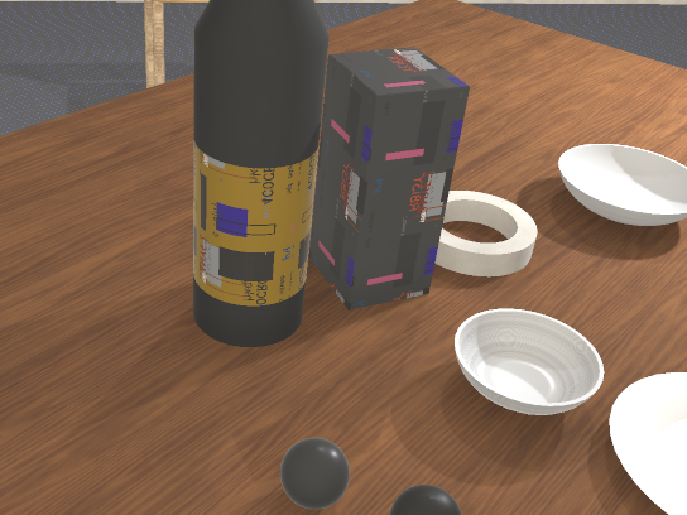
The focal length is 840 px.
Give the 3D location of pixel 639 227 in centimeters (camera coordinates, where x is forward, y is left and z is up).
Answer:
(85.1, -29.3, 3.0)

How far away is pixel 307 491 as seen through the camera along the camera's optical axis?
1.622ft

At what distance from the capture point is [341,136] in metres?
0.645

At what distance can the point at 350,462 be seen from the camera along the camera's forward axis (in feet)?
1.816

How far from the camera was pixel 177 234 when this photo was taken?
0.756 meters

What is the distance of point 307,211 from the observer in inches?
23.61

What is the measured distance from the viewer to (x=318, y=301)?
69.5 centimetres

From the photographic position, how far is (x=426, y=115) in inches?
24.07

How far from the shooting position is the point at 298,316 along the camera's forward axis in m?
0.655

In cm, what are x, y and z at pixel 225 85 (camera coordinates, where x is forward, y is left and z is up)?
(52.3, 7.4, 10.9)

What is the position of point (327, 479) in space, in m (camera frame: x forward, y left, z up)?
(0.495, 0.010, -0.131)

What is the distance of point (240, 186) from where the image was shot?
1.834 feet
